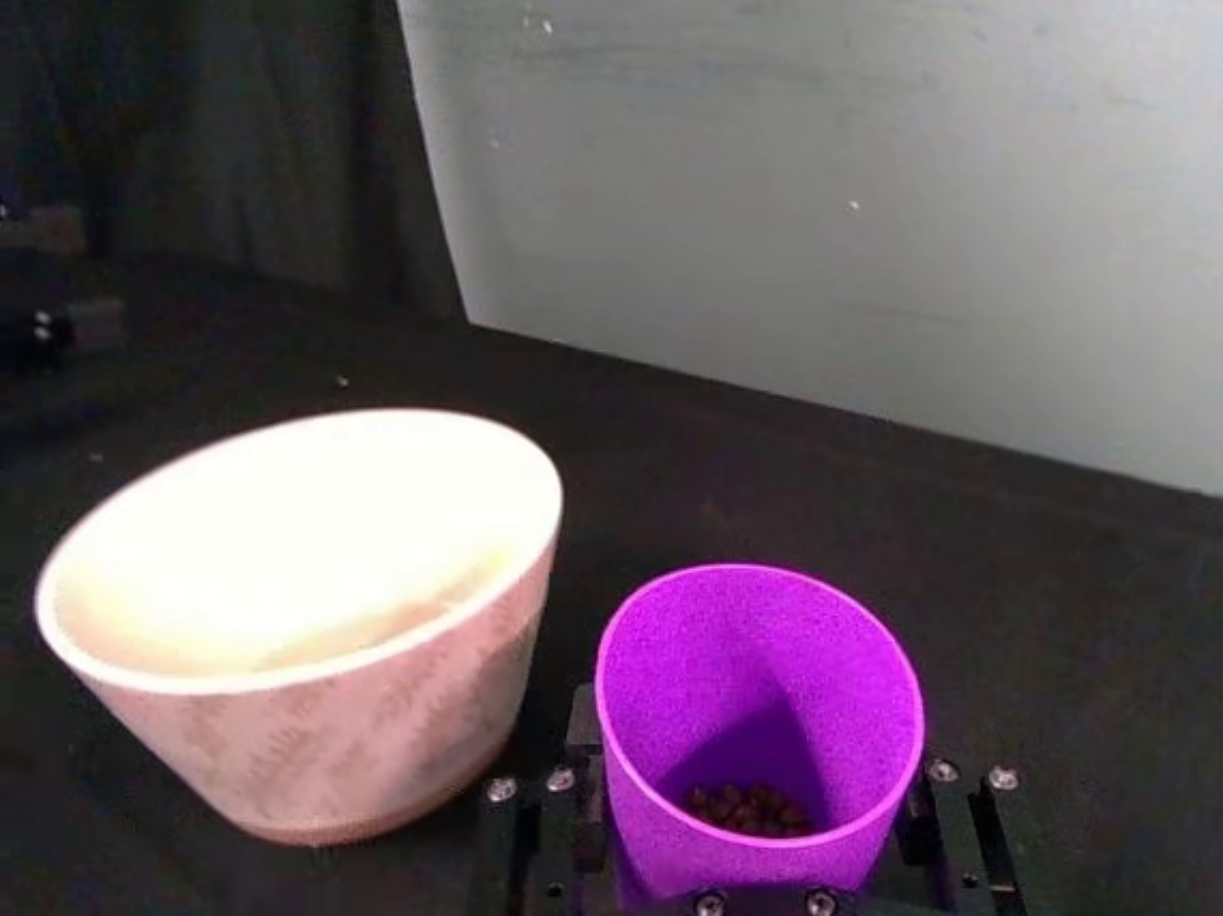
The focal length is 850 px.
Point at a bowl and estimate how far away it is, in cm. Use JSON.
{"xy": [303, 606], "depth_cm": 28.8}
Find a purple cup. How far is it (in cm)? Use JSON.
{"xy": [741, 674], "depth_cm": 16.4}
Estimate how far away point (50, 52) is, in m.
0.74
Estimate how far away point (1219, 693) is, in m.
0.27
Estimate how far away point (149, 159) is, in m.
0.81
